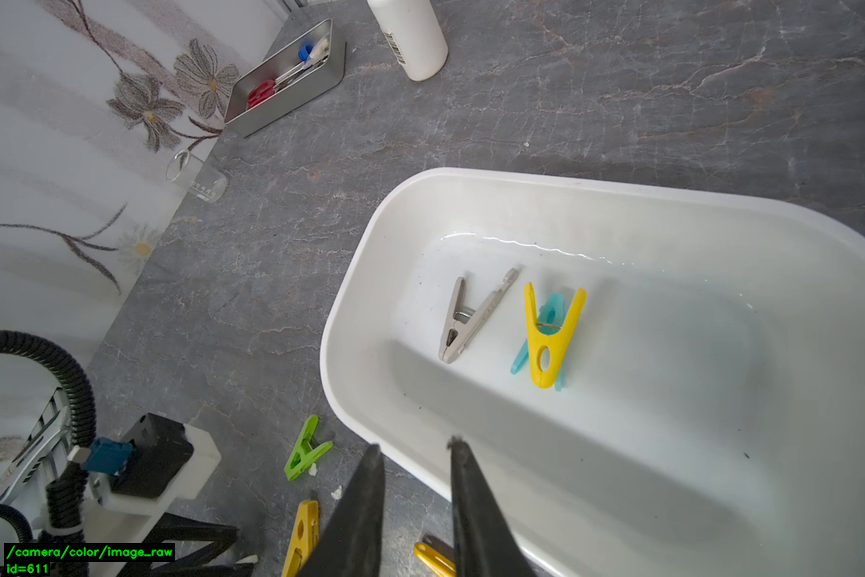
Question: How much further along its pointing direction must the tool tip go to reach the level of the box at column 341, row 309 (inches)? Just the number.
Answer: 5.0

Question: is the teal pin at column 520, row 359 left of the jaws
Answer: no

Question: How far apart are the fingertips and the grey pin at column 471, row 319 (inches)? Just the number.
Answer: 5.5

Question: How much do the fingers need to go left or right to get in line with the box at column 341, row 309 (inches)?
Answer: left: 1.9

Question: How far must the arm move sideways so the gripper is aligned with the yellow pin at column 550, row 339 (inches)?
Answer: right: 3.1

